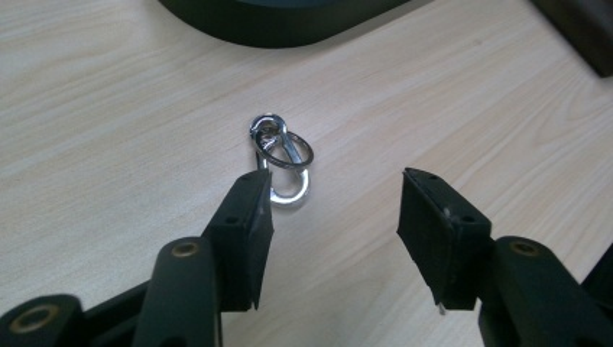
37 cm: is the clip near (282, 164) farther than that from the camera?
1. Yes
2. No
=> 2
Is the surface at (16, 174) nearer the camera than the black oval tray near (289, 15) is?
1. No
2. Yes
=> 2
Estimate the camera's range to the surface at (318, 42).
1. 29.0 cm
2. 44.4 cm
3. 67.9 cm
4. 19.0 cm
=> 4
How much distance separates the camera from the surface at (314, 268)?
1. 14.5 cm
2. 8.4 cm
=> 1
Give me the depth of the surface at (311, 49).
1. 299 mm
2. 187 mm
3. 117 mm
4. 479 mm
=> 2
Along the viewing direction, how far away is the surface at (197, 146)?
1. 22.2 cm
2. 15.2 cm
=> 2
